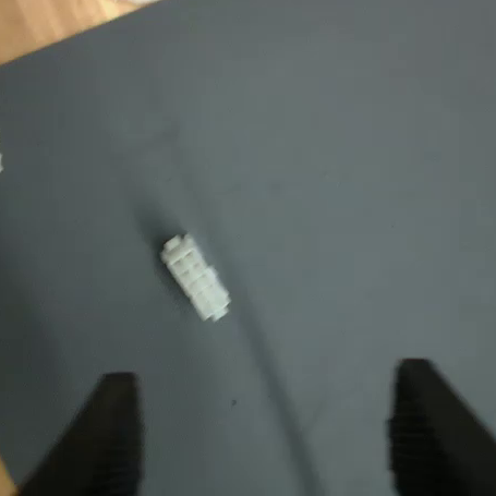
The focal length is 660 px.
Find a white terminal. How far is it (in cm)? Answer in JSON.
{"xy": [194, 277], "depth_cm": 21.5}
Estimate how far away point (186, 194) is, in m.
0.232
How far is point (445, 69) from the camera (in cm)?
24.0
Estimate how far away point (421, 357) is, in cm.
25.0
